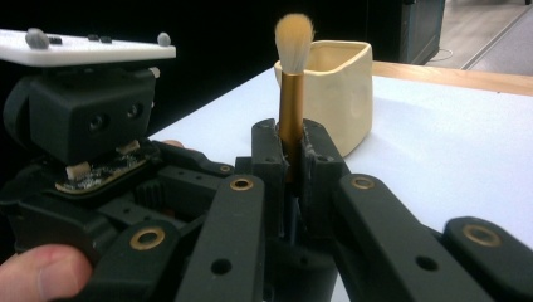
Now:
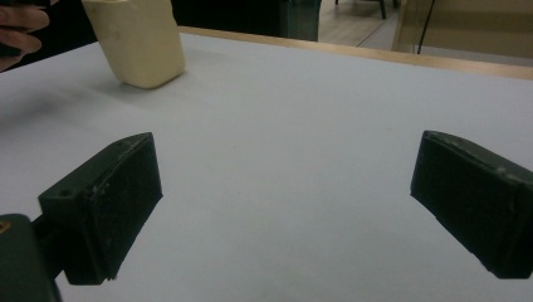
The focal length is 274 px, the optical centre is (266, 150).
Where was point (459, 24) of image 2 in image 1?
out of view
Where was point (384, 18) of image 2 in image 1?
[527, 3]
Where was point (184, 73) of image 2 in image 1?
[369, 136]
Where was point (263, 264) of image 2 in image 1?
out of view
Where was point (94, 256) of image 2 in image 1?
on the gripper
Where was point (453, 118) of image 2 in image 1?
out of view
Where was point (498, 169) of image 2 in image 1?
on the gripper
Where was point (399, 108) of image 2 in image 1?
out of view
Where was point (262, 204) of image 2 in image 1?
out of view
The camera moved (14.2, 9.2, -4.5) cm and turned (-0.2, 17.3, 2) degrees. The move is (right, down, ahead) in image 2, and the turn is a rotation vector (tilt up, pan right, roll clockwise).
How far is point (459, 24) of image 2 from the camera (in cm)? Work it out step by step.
In image 1: out of view, so can't triangulate
Estimated depth ≈ 126.5 cm
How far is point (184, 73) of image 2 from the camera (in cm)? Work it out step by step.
In image 1: (369, 136)
Lens distortion: small
With the camera's turn undone = (369, 136) rotated by (0.2, -17.3, -2) degrees = (281, 134)
Shift in x = 281 - 184 = 97 px
Pixels from centre = 281 - 266 = 15 px
Depth = (focal length × move right - pixels from centre × move ahead) / shift = (274 × 14.2 - 15 × (-4.5)) / 97 = (3890.8 - (-67.5)) / 97 = 3958.3 / 97 = 40.8 cm
